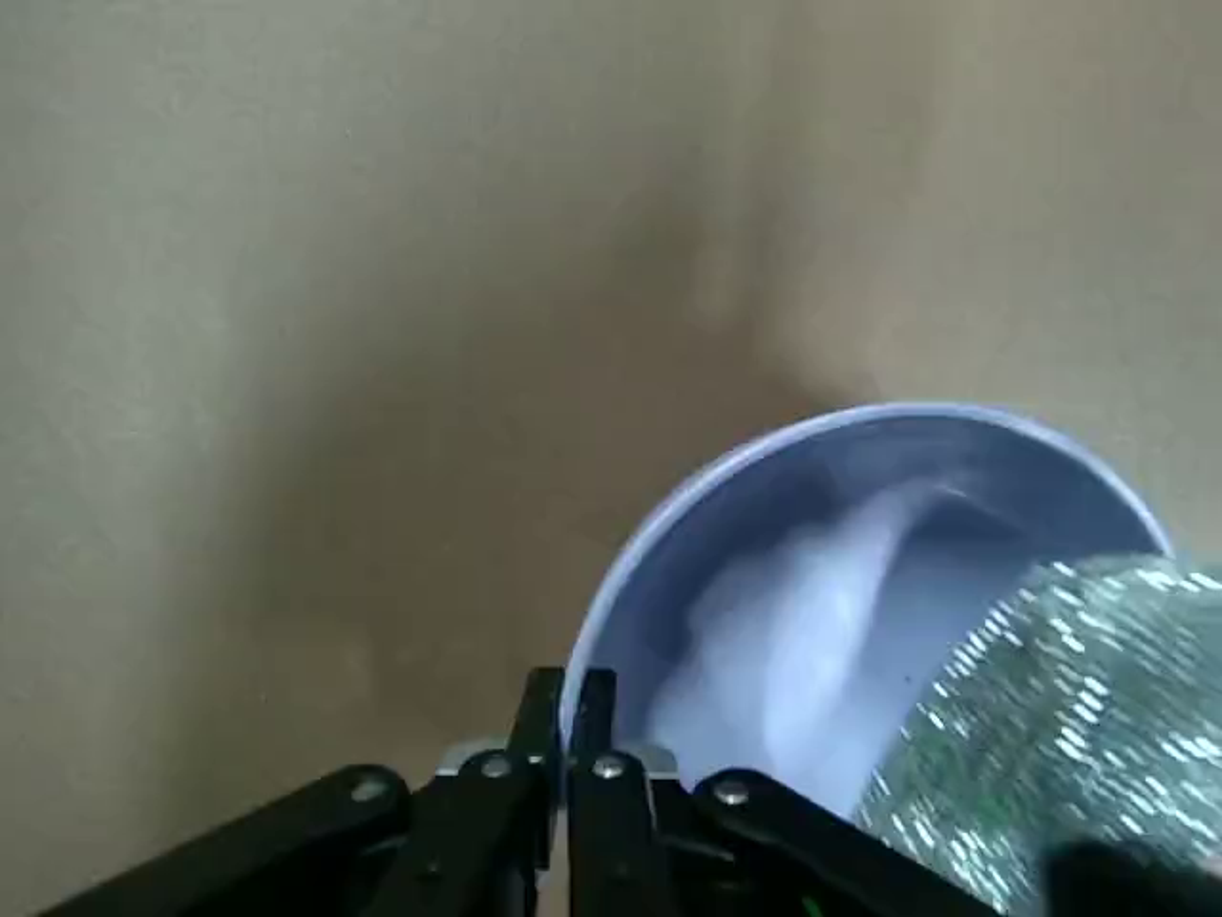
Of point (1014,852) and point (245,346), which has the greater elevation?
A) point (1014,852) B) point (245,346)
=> A) point (1014,852)
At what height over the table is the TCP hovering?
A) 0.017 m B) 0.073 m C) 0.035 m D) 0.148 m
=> C) 0.035 m
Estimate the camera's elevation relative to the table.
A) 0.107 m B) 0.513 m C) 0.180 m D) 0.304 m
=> C) 0.180 m
